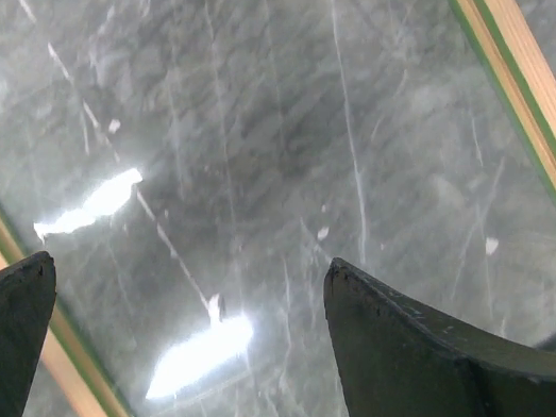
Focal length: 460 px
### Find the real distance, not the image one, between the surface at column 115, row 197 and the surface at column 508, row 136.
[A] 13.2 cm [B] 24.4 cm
B

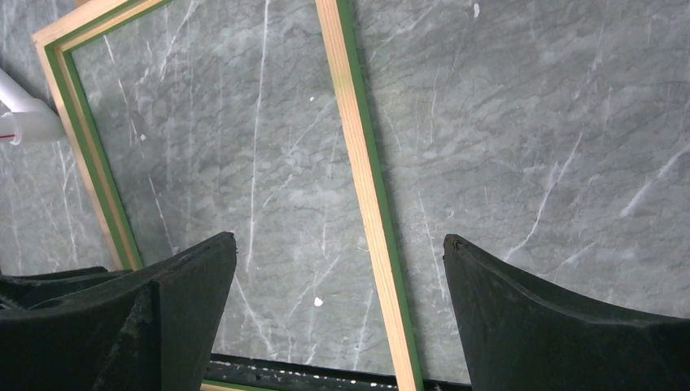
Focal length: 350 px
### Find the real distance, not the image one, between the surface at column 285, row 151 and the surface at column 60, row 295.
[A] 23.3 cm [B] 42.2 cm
A

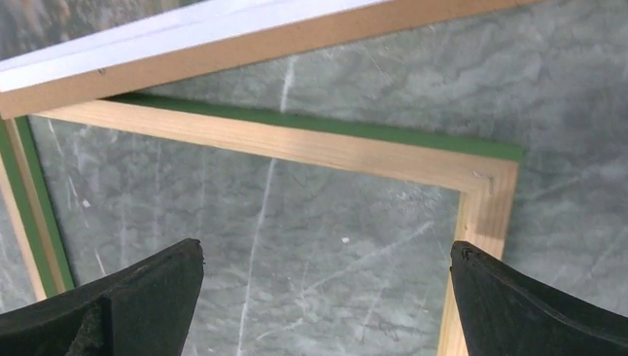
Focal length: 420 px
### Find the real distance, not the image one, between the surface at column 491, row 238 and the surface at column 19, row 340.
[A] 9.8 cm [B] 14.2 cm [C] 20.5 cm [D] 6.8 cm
B

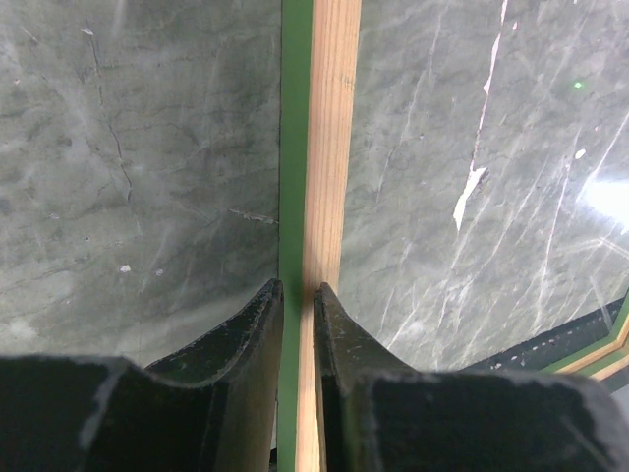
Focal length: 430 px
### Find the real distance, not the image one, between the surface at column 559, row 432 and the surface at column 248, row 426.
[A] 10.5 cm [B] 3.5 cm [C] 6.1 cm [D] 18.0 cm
C

